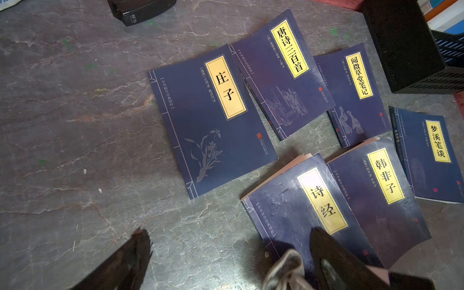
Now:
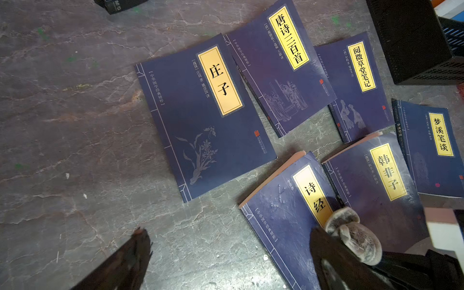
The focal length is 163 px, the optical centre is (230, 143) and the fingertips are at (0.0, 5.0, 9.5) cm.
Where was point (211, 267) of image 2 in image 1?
[215, 261]
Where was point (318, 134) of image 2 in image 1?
[318, 138]
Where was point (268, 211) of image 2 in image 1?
[269, 207]
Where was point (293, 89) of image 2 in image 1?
[294, 96]
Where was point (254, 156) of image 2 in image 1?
[257, 157]
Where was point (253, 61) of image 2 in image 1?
[256, 70]
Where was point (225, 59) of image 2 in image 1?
[230, 67]
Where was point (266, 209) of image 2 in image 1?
[267, 205]
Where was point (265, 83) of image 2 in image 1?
[267, 89]
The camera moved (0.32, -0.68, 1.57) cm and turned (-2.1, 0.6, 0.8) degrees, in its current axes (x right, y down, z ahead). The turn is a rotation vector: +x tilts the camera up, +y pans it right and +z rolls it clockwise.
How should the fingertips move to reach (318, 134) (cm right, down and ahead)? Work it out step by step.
Match in image 1: (318, 138)
Lens distortion: small
With the camera's turn undone = (318, 138) rotated by (2.1, -0.6, -0.8) degrees = (316, 131)
Shift in y = 131 - 134 = -3 px, too small to triangulate
Depth by eye: about 29.2 cm
Right of the camera = (x - centre x) * depth / focal length = (318 - 230) * 29.2 / 163 = 15.8 cm
Down from the camera = (y - centre y) * depth / focal length = (134 - 143) * 29.2 / 163 = -1.6 cm
Offset = (right, down, depth) - fingertips = (15.8, -1.6, 29.2) - (0.0, 5.0, 9.5) = (15.8, -6.6, 19.7) cm
Between the fingers? no
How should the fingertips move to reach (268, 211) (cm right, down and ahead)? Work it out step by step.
Match in image 1: (269, 207)
Lens distortion: small, but non-square pixels can throw off triangulation
Depth by eye: about 22.5 cm
Right of the camera: about 5.3 cm
Down from the camera: about 8.7 cm
Offset = (right, down, depth) - fingertips = (5.3, 8.7, 22.5) - (0.0, 5.0, 9.5) = (5.3, 3.7, 13.0) cm
Between the fingers? no
